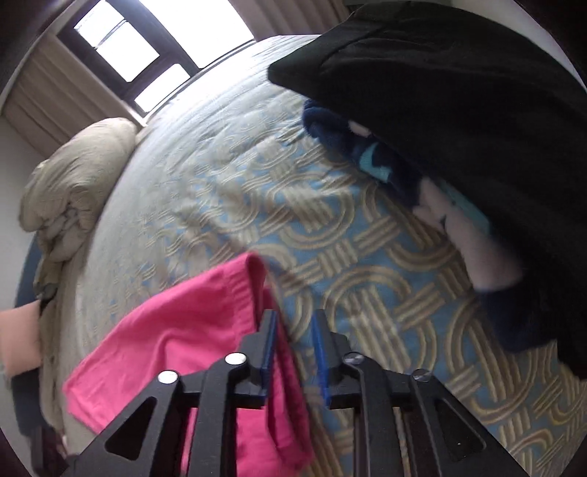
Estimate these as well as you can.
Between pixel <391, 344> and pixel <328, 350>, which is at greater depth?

pixel <391, 344>

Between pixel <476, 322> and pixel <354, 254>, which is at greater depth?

pixel <354, 254>

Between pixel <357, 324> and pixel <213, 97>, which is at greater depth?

pixel <213, 97>

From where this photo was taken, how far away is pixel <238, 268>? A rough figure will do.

169 mm

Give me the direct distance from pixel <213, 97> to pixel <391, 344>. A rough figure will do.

727 mm

